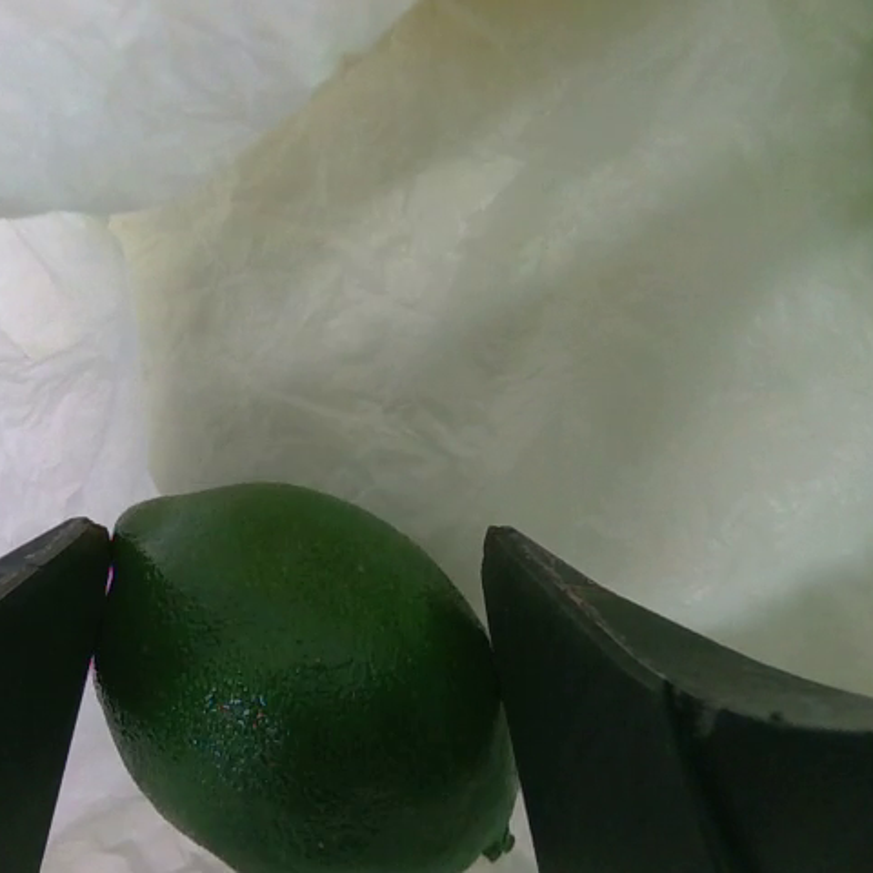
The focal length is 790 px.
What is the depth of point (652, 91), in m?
0.13
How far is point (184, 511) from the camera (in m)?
0.14
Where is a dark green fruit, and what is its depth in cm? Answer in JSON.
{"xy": [295, 673], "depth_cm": 11.4}
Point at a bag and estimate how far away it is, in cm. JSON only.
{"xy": [477, 286], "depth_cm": 15.1}
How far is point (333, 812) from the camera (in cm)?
11.1
